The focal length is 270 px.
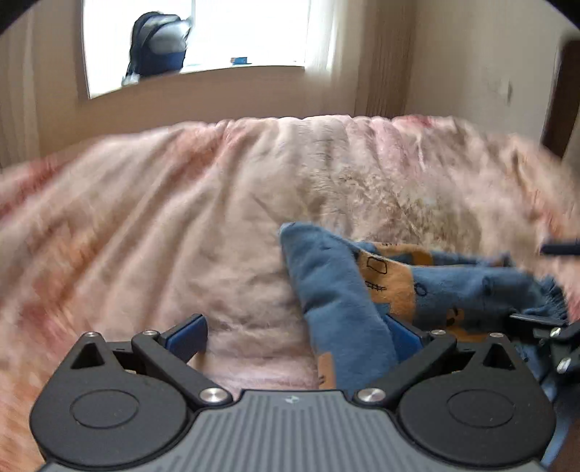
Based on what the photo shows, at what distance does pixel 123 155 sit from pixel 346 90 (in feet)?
4.549

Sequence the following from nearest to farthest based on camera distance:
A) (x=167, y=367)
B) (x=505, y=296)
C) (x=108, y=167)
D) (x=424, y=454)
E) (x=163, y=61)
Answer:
(x=424, y=454) → (x=167, y=367) → (x=505, y=296) → (x=108, y=167) → (x=163, y=61)

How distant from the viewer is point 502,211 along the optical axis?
23.8 centimetres

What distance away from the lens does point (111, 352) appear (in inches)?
2.84

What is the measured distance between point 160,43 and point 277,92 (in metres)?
0.736

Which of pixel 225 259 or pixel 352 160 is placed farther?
pixel 352 160

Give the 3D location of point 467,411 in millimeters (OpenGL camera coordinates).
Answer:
(42, -38, -47)

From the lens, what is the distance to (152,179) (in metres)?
0.231

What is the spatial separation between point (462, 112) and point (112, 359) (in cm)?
149.0

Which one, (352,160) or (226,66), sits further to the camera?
(226,66)

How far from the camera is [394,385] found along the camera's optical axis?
6.4 centimetres

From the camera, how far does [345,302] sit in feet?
0.416

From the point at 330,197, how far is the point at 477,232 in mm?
148

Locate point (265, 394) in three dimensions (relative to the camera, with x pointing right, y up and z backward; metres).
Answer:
(-0.006, -0.035, -0.060)

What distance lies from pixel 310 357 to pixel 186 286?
0.084 m

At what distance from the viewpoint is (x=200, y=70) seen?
3.725 feet

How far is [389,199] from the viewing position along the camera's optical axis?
0.766ft

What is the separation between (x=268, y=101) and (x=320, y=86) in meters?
0.304

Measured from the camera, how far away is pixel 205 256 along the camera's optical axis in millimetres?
176

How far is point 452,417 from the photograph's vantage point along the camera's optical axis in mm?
46

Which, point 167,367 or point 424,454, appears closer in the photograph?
point 424,454

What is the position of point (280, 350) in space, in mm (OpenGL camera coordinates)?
(-6, -51, -136)

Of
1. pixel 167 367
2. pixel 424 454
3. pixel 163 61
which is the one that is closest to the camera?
pixel 424 454
